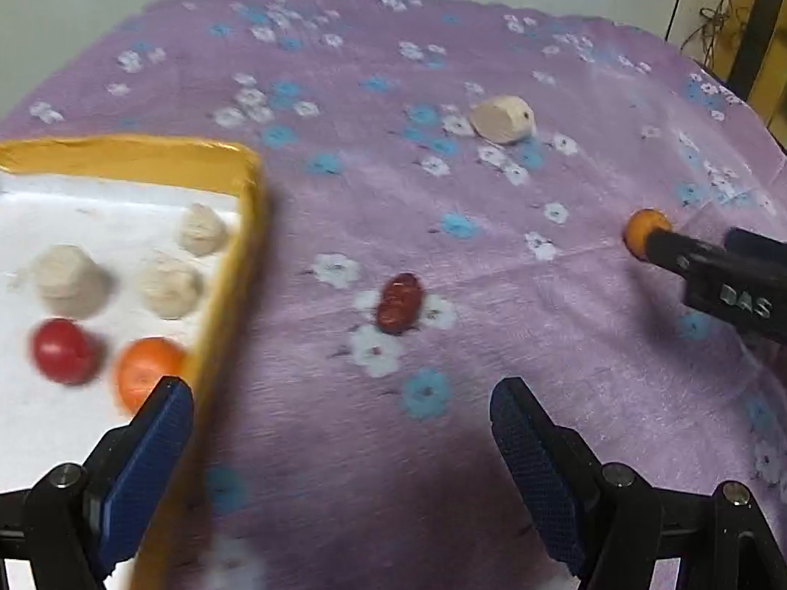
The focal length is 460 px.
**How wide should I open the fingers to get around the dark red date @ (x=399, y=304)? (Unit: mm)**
20 mm

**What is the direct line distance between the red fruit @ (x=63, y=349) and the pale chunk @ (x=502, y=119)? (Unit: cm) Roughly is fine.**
29 cm

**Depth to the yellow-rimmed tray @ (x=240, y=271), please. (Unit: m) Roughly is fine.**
0.19 m

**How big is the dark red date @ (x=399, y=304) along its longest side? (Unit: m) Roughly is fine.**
0.03 m

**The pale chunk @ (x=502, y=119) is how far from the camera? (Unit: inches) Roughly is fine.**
11 in

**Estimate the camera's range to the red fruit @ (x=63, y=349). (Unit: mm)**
159 mm

